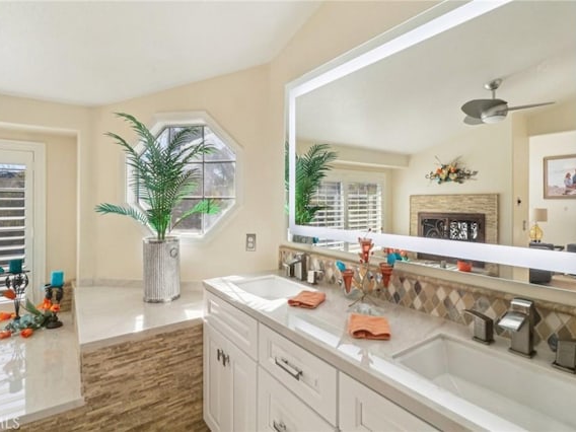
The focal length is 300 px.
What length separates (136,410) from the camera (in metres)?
1.72

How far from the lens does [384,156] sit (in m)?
1.54

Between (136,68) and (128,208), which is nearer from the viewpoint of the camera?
(136,68)

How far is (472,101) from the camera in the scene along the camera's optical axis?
1.17 m

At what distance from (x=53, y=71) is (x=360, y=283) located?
251cm

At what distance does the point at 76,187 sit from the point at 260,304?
2.49m

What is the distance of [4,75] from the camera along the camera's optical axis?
2089mm

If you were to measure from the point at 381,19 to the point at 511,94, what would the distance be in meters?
0.77

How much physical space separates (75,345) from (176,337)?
88 cm

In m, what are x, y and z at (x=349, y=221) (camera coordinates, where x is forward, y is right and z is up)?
(1.74, 0.36, -0.03)

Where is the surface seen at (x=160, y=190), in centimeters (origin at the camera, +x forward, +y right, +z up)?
(223, -95, 19)

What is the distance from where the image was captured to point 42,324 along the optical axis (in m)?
2.40

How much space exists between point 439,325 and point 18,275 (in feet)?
10.1

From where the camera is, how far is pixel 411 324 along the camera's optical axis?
1184 mm

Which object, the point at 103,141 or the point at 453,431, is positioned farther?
the point at 103,141

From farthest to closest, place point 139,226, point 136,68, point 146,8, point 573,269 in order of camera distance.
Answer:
point 139,226 → point 136,68 → point 146,8 → point 573,269

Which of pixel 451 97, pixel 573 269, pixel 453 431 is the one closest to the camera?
pixel 453 431

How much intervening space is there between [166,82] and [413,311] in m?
2.45

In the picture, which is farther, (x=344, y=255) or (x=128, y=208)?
(x=128, y=208)

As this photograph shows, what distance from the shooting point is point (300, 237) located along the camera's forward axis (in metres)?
2.11

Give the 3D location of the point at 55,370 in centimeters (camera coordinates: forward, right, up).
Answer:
(181, -142, -94)

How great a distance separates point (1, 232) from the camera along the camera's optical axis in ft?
8.39

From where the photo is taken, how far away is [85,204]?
2687 millimetres
